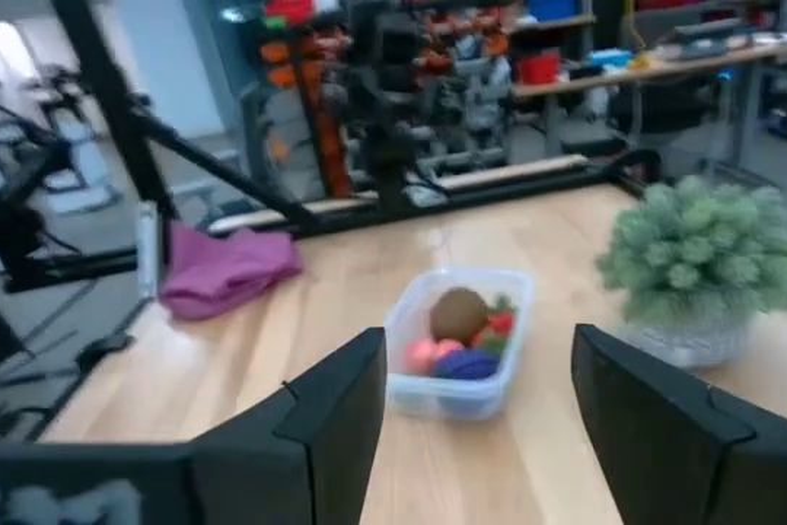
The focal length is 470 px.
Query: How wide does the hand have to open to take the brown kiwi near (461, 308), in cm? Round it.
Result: I'd say 5cm.
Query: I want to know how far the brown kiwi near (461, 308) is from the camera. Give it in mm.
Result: 439mm from the camera.
